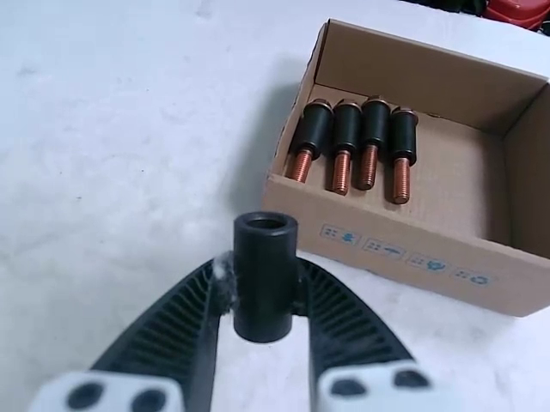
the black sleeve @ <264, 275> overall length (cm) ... 4
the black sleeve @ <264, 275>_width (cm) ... 2
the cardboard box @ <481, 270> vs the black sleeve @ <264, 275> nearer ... black sleeve
